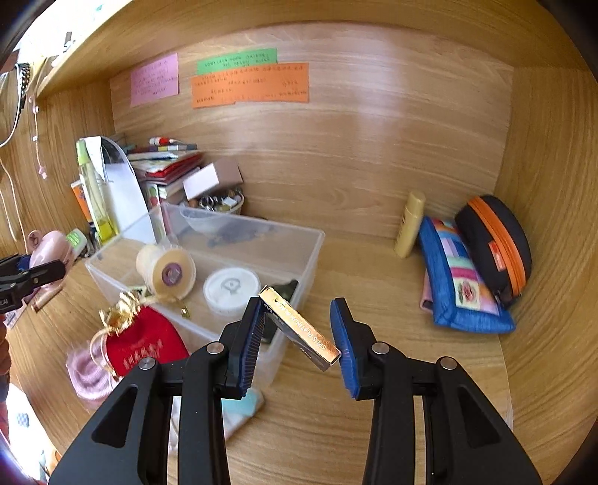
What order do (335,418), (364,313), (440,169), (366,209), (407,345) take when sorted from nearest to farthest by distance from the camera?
(335,418)
(407,345)
(364,313)
(440,169)
(366,209)

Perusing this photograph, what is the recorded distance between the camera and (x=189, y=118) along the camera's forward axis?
1.112 feet

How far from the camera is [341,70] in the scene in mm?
245

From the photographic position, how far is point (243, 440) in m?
0.140

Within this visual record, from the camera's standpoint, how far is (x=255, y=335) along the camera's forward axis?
92mm

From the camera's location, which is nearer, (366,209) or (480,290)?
(480,290)

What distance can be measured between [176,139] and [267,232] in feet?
0.942

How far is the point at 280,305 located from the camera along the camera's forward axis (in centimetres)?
10.5

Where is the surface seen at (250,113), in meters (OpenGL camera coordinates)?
(-0.070, 0.214, -0.316)

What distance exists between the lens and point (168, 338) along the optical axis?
0.462 ft

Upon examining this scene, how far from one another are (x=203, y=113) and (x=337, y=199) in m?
0.277

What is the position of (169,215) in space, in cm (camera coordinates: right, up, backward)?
(-19.7, 5.2, -32.4)

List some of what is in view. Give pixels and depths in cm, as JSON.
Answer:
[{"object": "bowl", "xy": [204, 220], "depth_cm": 30.2}, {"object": "yellow bottle", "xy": [411, 224], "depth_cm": 29.4}, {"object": "white lid jar", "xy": [230, 287], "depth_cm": 24.2}, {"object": "gold box", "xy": [299, 328], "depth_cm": 9.8}, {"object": "tape roll", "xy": [166, 274], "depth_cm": 23.5}]

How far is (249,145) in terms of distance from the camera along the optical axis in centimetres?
34.9

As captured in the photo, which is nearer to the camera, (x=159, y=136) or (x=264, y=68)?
(x=264, y=68)

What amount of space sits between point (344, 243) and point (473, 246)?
0.656 ft

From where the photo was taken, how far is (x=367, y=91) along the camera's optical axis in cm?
25.5

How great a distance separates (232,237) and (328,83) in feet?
0.842
